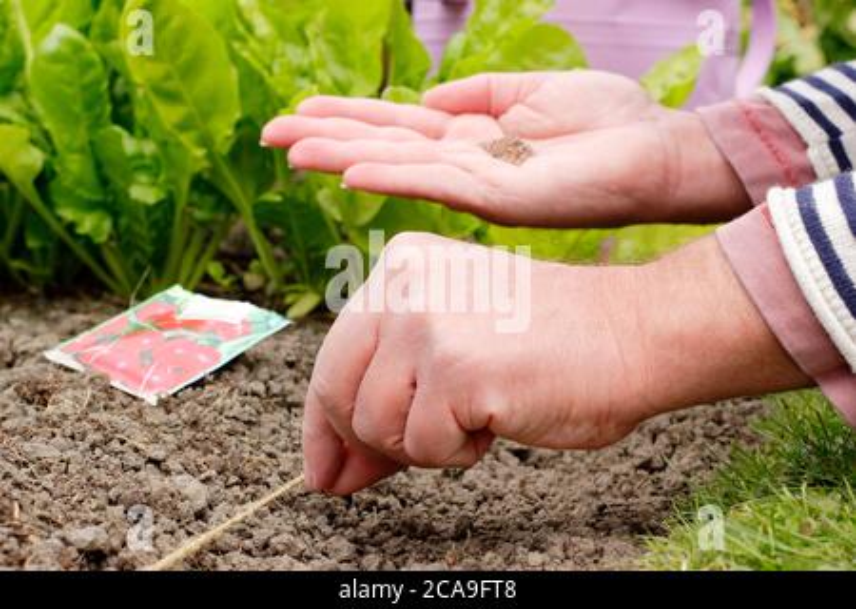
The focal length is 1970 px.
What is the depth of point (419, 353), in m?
0.806
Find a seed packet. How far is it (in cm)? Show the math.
Pixel: (168, 341)
Endpoints: (48, 358), (288, 320)
Size in pixels = sqrt((288 - 48)^2 + (358 - 320)^2) = 243 px
Real size ≈ 12.1 cm
Depth = focal length * real size / size in pixels = 1970 * 12.1 / 243 = 98.1 cm
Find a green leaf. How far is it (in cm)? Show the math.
Pixel: (73, 124)
Endpoints: (61, 25), (94, 240)
Size in pixels = sqrt((94 - 61)^2 + (240 - 25)^2) = 218 px
Real size ≈ 11.7 cm
Depth = focal length * real size / size in pixels = 1970 * 11.7 / 218 = 105.7 cm
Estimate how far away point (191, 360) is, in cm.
97.4
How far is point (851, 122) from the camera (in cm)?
100.2
